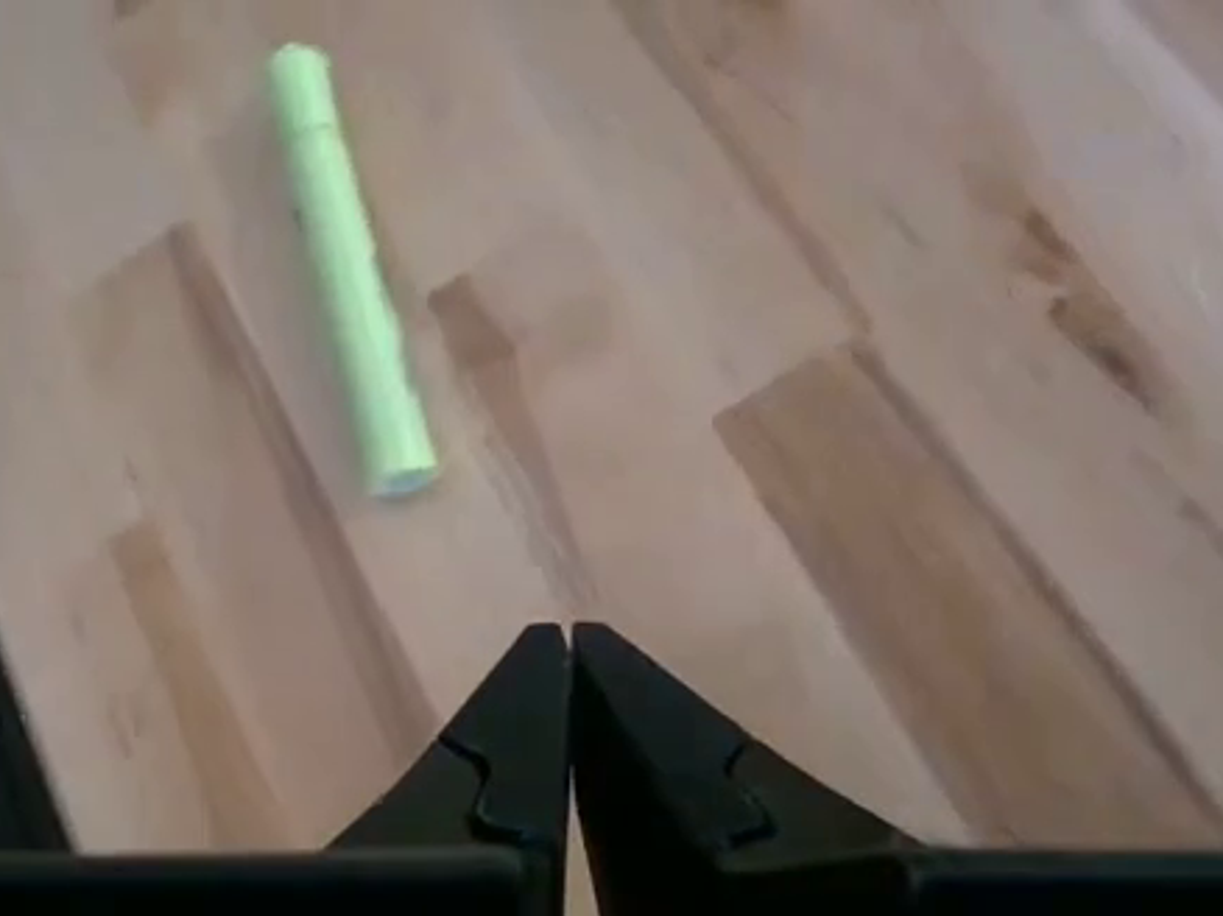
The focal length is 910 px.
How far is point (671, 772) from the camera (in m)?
0.068
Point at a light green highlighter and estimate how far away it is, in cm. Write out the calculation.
Location: (347, 266)
Opposite edges: (313, 278), (378, 262)
Span in pixels = sqrt((378 - 313)^2 + (278 - 262)^2) = 67 px
Actual span ≈ 1.6 cm
Depth = focal length * actual span / span in pixels = 910 * 1.6 / 67 = 21.7 cm
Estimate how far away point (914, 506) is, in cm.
19.6
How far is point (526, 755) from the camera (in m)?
0.071
